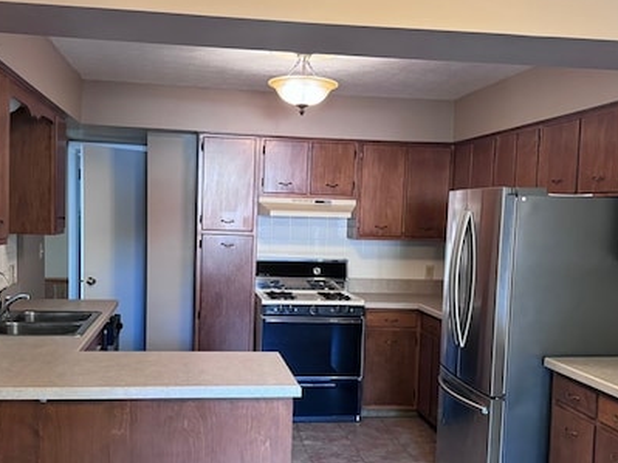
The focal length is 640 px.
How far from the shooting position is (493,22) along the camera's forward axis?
2.16 metres

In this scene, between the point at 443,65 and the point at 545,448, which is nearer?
the point at 545,448

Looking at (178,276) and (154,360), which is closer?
(154,360)

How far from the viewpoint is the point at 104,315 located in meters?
3.75

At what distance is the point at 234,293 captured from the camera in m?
5.01

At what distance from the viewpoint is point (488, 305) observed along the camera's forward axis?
3.21m

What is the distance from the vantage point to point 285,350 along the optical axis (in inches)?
185

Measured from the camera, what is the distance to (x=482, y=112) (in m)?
4.74

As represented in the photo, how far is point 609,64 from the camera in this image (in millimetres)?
2513

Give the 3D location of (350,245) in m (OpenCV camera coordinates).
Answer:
(0.35, 0.12, 5.46)

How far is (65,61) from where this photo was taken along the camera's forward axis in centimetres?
407

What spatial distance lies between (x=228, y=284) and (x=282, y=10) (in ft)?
10.5

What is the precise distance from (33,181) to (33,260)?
798 mm

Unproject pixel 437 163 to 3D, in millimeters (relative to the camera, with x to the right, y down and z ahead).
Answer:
(1025, -539, 5281)

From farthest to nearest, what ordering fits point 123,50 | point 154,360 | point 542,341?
1. point 123,50
2. point 542,341
3. point 154,360

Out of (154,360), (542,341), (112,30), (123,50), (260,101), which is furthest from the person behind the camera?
(260,101)

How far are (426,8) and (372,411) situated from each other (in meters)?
3.49

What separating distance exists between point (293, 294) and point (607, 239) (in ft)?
7.86

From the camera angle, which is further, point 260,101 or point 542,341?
point 260,101

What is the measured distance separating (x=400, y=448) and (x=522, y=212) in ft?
6.52

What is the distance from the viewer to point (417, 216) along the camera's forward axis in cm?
527

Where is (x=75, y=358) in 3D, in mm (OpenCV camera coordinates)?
(-979, 531, 2618)

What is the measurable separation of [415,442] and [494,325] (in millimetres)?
1602
